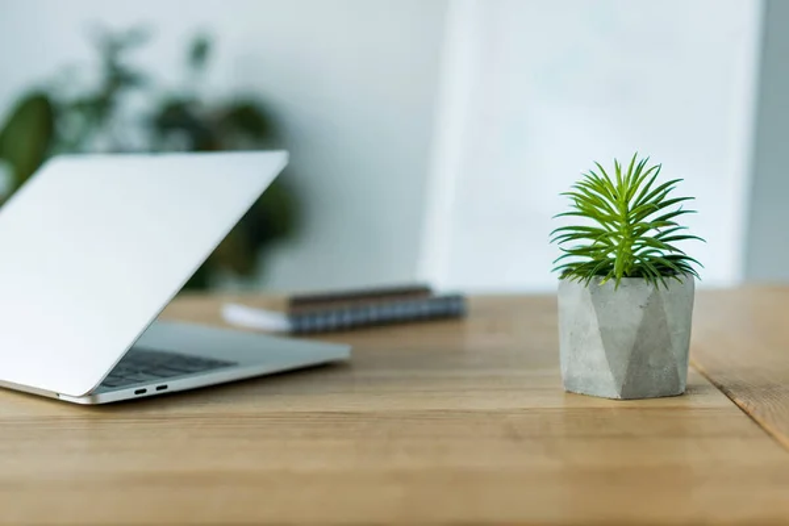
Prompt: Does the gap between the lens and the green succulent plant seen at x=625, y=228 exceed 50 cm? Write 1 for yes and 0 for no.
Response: 1

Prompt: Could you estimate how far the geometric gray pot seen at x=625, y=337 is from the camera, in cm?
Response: 94.0

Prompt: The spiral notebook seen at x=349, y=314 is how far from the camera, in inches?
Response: 52.8

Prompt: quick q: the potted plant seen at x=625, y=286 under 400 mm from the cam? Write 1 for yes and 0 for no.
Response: 0

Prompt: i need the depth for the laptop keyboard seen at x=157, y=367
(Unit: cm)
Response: 103.6

